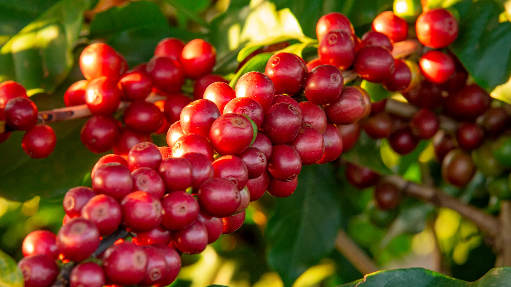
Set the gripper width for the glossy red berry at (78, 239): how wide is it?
1.4 centimetres
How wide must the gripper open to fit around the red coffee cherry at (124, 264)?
1.4 centimetres
